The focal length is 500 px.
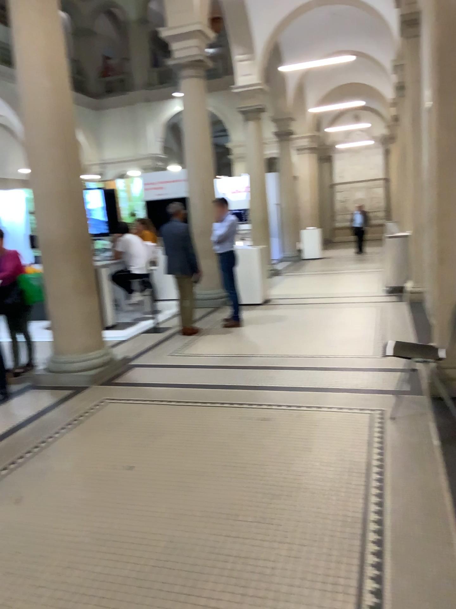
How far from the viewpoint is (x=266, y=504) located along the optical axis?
2.65 m

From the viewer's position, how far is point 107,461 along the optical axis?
3285 mm

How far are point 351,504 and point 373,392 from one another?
170 centimetres

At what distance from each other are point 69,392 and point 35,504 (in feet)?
6.28

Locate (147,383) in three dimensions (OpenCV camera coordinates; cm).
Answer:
(-79, 77, 484)

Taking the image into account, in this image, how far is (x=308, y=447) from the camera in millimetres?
3270

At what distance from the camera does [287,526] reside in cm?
245

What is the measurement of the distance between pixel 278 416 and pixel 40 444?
175 centimetres

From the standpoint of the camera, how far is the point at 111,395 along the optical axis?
4.55 meters

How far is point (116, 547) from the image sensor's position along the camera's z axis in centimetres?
241

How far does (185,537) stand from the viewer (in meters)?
2.43

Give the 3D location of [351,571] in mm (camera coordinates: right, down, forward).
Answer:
(518, 1132, 2127)

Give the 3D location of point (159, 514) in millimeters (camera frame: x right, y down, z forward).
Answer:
(-368, 1111, 2652)

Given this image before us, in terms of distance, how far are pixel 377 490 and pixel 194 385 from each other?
2.31 m

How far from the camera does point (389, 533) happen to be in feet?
7.68

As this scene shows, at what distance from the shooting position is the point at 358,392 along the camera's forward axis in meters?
4.20

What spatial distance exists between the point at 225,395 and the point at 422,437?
5.66 ft
